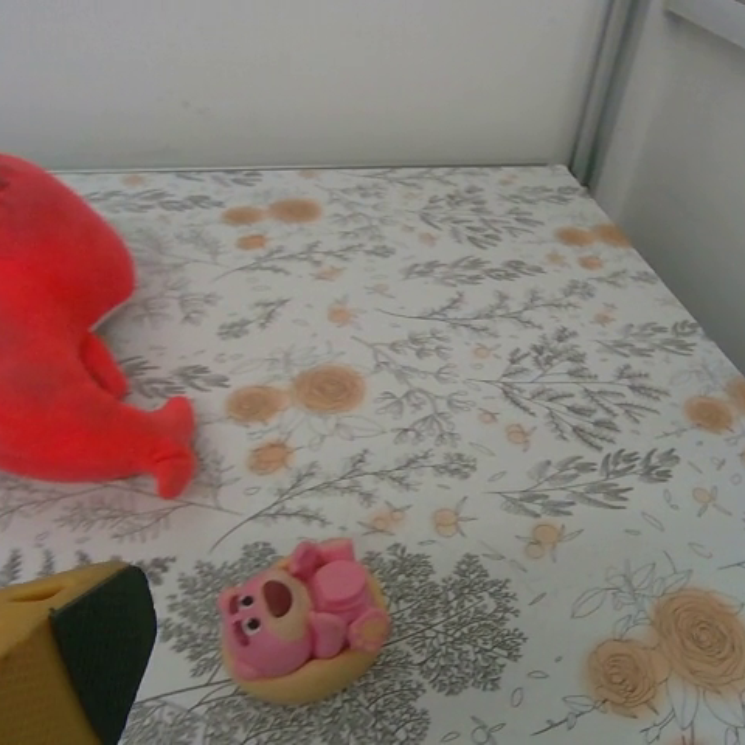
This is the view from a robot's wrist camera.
Operator: State the distance between the gripper fingertips and the red plush toy near column 42, row 267. No need to be exact.
Robot: approx. 29 cm
